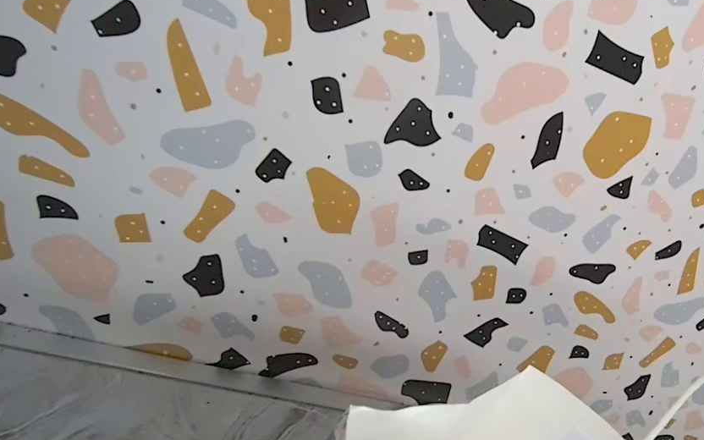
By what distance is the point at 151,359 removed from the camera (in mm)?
575

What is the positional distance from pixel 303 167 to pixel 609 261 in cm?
31.1

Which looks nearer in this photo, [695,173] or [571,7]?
[571,7]

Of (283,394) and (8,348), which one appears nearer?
(8,348)

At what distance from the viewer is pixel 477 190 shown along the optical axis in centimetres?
50.7

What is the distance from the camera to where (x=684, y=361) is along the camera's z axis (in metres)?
0.617

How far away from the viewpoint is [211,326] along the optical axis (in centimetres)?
57.8

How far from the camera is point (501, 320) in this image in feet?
1.911

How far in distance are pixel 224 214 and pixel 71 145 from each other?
0.351 feet

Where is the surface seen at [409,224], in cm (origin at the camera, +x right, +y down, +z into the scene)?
(5.5, 0.5, 52.5)

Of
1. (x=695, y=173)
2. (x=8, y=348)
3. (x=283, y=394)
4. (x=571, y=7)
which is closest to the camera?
(x=571, y=7)

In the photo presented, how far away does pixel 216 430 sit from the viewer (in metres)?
0.519

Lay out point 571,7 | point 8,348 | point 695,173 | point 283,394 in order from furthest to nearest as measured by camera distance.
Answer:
point 283,394, point 8,348, point 695,173, point 571,7

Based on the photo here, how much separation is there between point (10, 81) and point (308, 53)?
19.1 cm

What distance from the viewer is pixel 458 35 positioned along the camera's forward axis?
0.442 m

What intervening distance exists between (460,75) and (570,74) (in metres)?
0.092

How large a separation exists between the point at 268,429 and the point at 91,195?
223 mm

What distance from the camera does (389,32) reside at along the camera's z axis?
443mm

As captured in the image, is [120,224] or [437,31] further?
[120,224]

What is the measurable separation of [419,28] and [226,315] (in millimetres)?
300

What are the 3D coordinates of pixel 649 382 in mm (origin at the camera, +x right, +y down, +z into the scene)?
(371, 191, 634)

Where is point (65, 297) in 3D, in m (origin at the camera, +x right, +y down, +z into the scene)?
(-0.226, 0.065, 0.559)

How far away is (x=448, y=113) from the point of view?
1.550 feet
